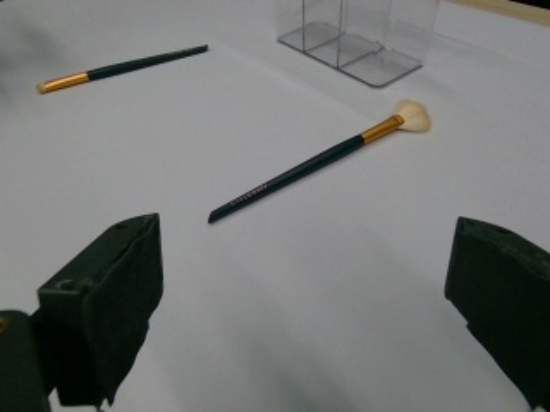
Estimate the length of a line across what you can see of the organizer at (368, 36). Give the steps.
Physical span ≈ 12.4 cm
Opposite edges: (284, 43), (428, 43)
Apparent span = 428 − 284 = 144 px
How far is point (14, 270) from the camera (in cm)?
19.7
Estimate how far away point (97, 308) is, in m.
0.063
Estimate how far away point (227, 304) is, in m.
0.172
